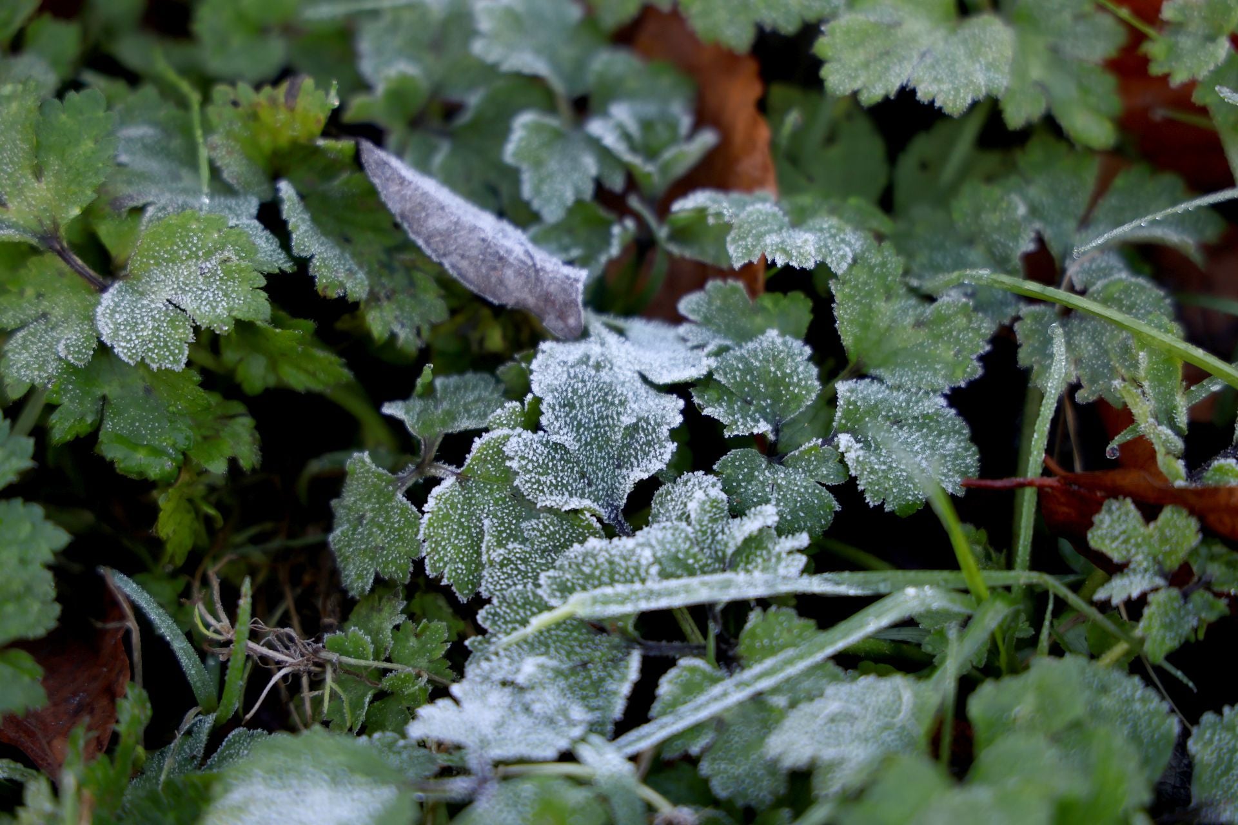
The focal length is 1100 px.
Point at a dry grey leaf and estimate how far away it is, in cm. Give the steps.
Position in the image: (480, 246)
Endpoints: (358, 142), (583, 323)
Apparent size = √((583 - 358)² + (323 - 142)²) = 289 px
True size ≈ 4.6 cm
Depth = focal length × true size / apparent size = 1100 × 4.6 / 289 = 17.5 cm
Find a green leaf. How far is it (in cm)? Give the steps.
Position in the image: (1076, 714)
Endpoints: (979, 687), (1173, 746)
Apparent size = √((1173 - 979)² + (746 - 687)²) = 203 px
True size ≈ 2.3 cm
Depth = focal length × true size / apparent size = 1100 × 2.3 / 203 = 12.5 cm
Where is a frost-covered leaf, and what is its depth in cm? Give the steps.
Position in the image: (677, 544)
Endpoints: (541, 577), (804, 534)
Apparent size = √((804 - 541)² + (577 - 534)²) = 266 px
True size ≈ 3.4 cm
Depth = focal length × true size / apparent size = 1100 × 3.4 / 266 = 14.1 cm
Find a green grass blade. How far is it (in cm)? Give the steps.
Position in the image: (236, 657)
Endpoints: (225, 721), (247, 577)
Apparent size = √((247 - 225)² + (721 - 577)²) = 146 px
True size ≈ 2.0 cm
Depth = focal length × true size / apparent size = 1100 × 2.0 / 146 = 15.1 cm
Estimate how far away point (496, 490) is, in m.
0.157
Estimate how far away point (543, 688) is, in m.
0.137
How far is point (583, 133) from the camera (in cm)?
20.3
